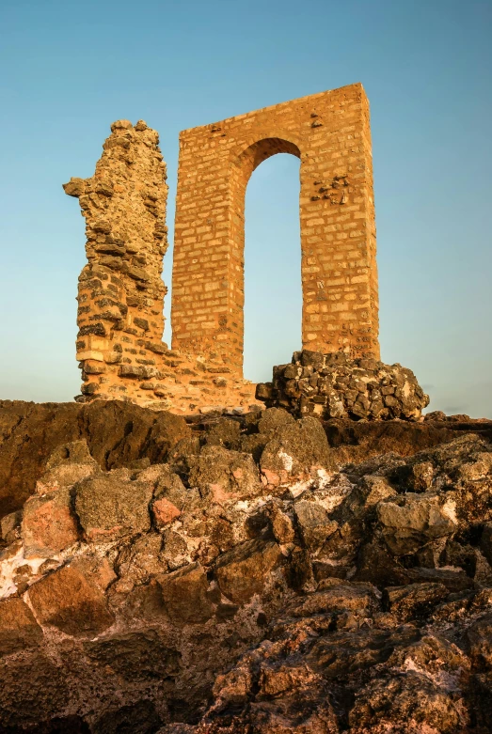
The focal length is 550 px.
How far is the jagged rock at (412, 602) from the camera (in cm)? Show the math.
Opposite edges: (386, 603), (448, 592)
Physical size ≈ 21.0 cm
Size in the image = √((448 - 386)² + (603 - 592)²) = 63 px
Distance = focal length · physical size / size in the image = 550 · 21.0 / 63 = 183.3 cm
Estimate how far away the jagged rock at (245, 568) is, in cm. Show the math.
Opposite edges: (218, 587), (281, 550)
Physical size ≈ 29.8 cm
Size in the image = √((281 - 218)² + (587 - 550)²) = 73 px
Distance = focal length · physical size / size in the image = 550 · 29.8 / 73 = 224.5 cm
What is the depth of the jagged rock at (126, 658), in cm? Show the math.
Opposite edges: (88, 658), (180, 653)
Physical size ≈ 34.8 cm
Size in the image = √((180 - 88)² + (658 - 653)²) = 92 px
Distance = focal length · physical size / size in the image = 550 · 34.8 / 92 = 208.0 cm
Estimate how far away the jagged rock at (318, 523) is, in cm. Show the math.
Opposite edges: (294, 503), (326, 539)
Physical size ≈ 20.6 cm
Size in the image = √((326 - 294)² + (539 - 503)²) = 48 px
Distance = focal length · physical size / size in the image = 550 · 20.6 / 48 = 236.0 cm
